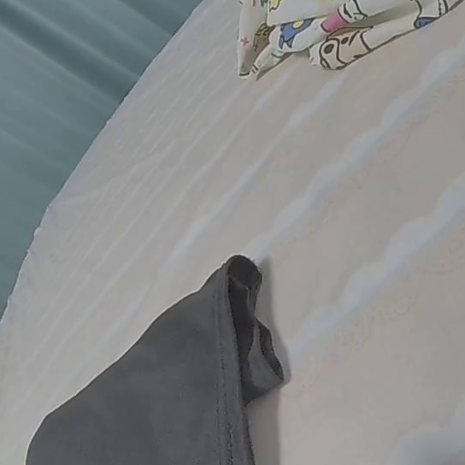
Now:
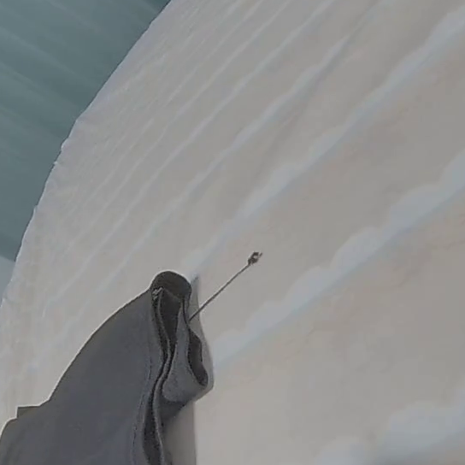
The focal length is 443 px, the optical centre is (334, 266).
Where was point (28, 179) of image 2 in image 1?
[11, 250]
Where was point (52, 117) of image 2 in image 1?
[30, 195]
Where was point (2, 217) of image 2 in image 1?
out of view
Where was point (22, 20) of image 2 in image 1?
out of view
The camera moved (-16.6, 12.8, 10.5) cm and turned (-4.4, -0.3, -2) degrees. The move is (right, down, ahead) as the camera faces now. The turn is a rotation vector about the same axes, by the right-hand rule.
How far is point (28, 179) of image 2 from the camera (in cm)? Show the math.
In image 1: (11, 250)
Lens distortion: too large to triangulate
Depth by eye ≈ 184.7 cm
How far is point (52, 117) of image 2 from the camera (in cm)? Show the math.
In image 1: (30, 195)
Lens distortion: too large to triangulate
Depth by eye ≈ 164.7 cm
